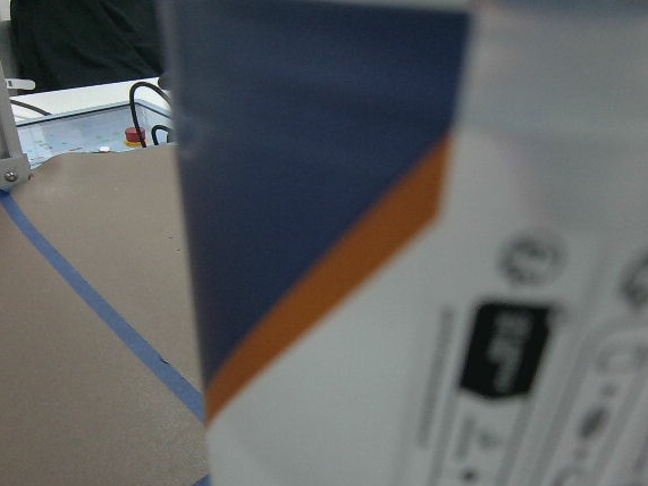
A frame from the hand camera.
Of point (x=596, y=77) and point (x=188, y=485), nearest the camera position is point (x=596, y=77).
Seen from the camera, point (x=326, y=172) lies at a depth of 9.9 centimetres.
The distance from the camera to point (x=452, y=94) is 9.1 centimetres.
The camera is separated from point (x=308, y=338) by 10.2 centimetres.
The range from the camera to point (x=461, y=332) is 8.9 centimetres.
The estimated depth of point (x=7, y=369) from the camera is 28.7 centimetres.
